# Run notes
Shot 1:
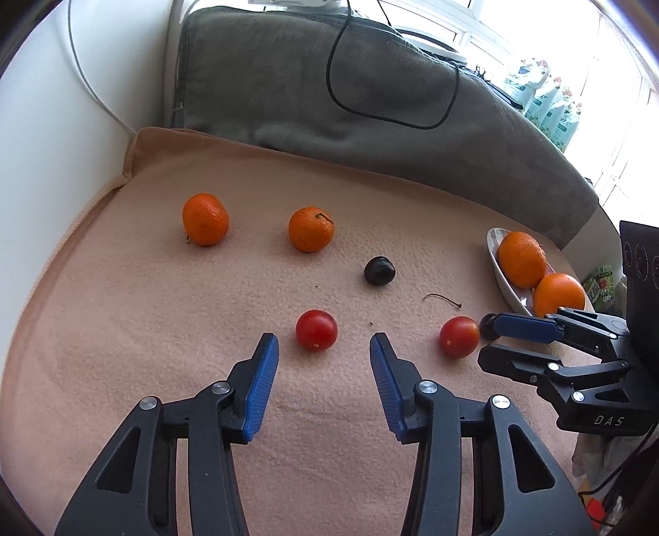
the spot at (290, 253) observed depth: 0.20 m.
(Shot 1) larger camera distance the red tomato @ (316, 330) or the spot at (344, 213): The spot at (344, 213).
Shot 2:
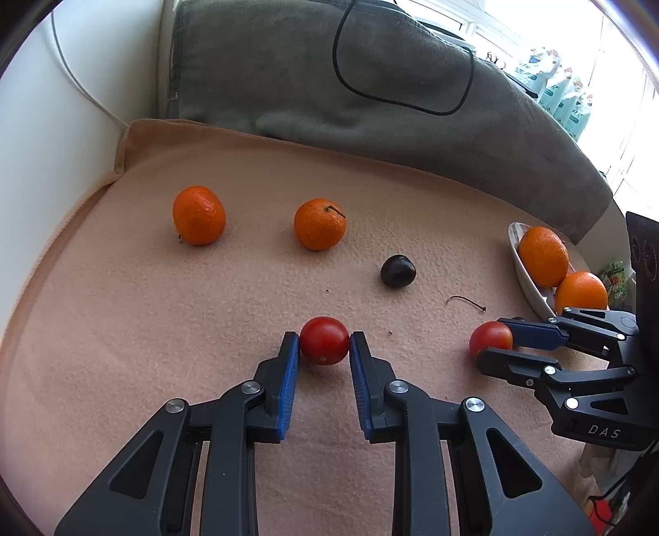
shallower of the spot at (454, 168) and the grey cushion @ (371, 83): The grey cushion @ (371, 83).
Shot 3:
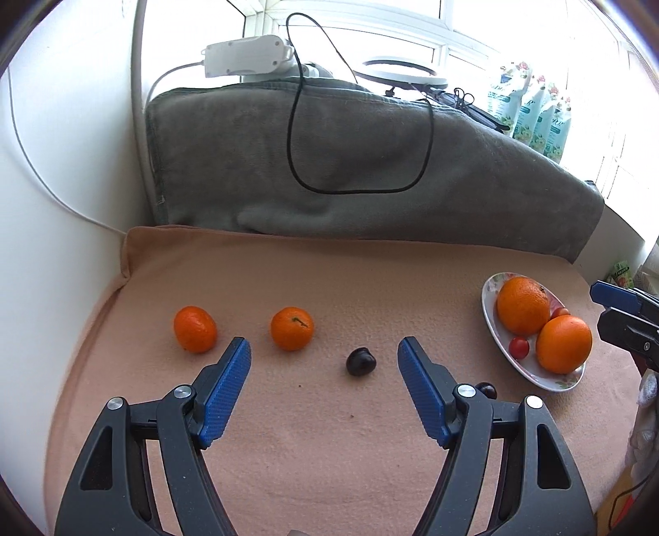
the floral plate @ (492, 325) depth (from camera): 0.22 m.
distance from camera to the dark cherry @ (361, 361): 0.19 m.
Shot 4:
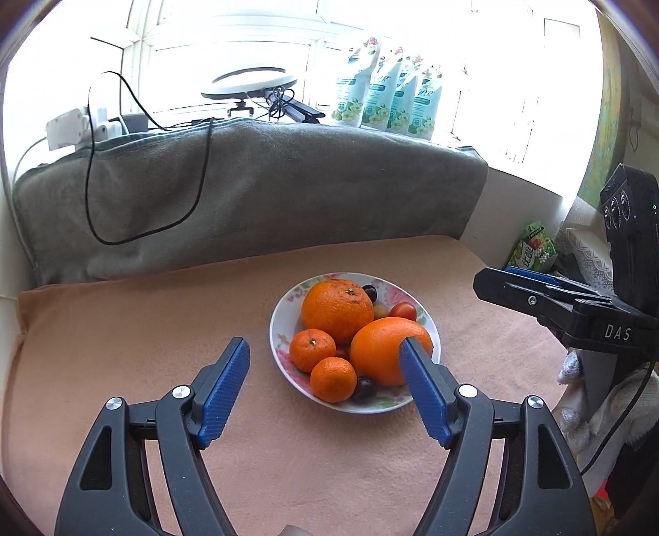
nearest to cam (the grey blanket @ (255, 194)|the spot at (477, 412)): The spot at (477, 412).
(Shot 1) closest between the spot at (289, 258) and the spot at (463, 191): The spot at (289, 258).
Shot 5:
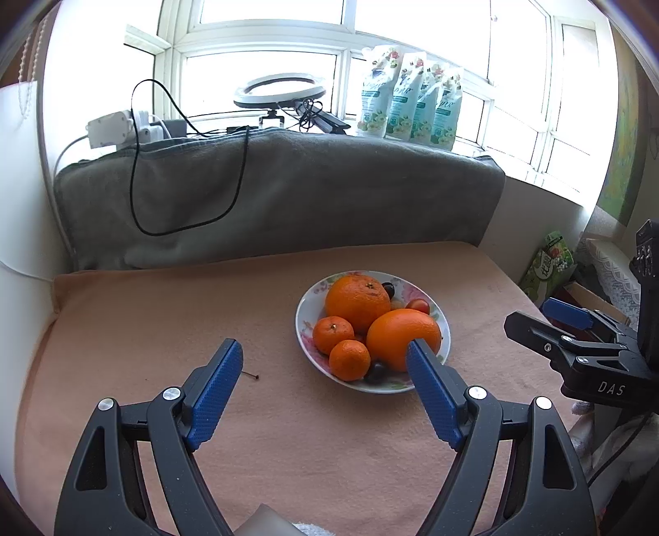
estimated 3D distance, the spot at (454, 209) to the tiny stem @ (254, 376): 0.44 m.
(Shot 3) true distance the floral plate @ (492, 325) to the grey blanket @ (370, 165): 0.22 m.
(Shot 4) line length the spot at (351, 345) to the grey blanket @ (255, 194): 0.20 m.
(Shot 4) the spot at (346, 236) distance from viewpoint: 0.39 m.
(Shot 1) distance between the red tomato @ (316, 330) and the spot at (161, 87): 0.34 m.
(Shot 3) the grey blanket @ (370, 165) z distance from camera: 0.26 m.
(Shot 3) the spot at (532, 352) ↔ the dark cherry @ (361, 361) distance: 0.21 m.
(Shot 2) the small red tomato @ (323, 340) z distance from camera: 0.11 m.
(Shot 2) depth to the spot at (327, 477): 0.09 m.
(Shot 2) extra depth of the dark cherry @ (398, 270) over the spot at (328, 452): 0.07 m.
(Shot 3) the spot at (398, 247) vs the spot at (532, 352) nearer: The spot at (532, 352).
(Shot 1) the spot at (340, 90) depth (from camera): 0.23 m.
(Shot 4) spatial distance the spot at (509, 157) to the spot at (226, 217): 2.07 m.
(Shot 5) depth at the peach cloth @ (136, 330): 0.26 m.
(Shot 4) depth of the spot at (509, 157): 1.41 m.
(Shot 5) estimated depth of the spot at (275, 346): 0.27 m.
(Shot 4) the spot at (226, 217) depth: 0.28 m.
